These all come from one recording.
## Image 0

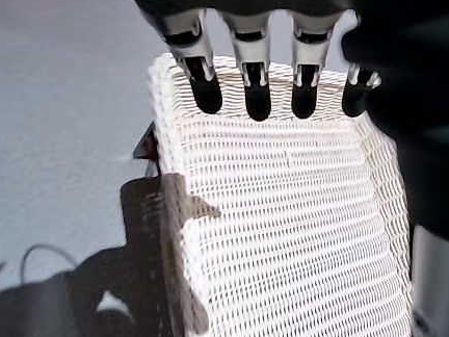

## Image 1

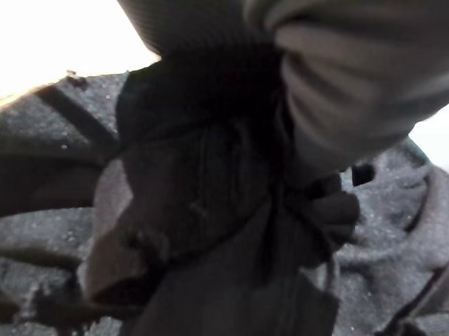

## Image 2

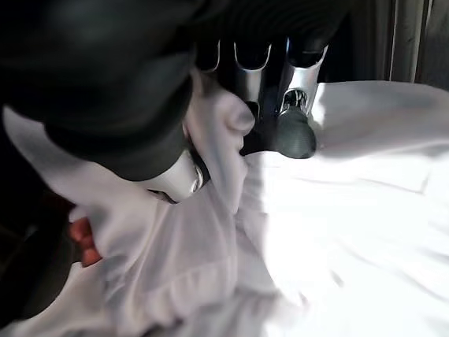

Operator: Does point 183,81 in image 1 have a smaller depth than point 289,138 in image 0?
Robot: Yes.
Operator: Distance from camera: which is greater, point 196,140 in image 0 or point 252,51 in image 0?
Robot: Point 196,140 in image 0.
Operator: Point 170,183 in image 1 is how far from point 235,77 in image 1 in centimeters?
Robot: Roughly 5.1 centimeters.
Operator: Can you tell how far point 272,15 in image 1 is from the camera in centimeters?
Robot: Roughly 5.0 centimeters.
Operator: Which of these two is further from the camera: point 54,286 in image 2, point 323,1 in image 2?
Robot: Point 54,286 in image 2.
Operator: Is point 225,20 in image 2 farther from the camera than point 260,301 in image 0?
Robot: No.
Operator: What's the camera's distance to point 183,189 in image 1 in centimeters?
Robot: Roughly 8.2 centimeters.
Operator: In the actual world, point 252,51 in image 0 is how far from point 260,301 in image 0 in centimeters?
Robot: Roughly 26.6 centimeters.
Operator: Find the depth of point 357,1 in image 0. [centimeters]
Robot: Roughly 5.6 centimeters.
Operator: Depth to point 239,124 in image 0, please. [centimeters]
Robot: Roughly 40.3 centimeters.
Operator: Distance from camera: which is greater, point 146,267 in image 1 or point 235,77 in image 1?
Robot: Point 235,77 in image 1.
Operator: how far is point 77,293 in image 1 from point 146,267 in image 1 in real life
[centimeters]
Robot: Roughly 3.9 centimeters.
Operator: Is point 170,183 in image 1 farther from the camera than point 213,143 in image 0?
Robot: No.
